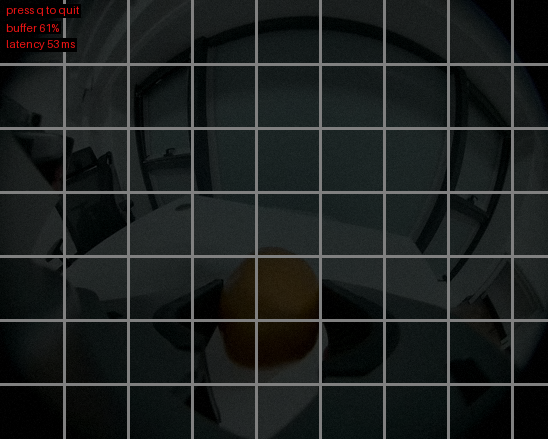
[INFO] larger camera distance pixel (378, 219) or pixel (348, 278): pixel (378, 219)
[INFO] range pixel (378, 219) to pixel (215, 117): 1335 millimetres
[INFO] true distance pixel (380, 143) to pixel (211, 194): 1207 millimetres
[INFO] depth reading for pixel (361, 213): 779 millimetres
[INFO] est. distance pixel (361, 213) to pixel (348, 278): 726 millimetres
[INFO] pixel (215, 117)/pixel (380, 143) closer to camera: pixel (380, 143)
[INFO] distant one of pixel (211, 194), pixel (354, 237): pixel (211, 194)
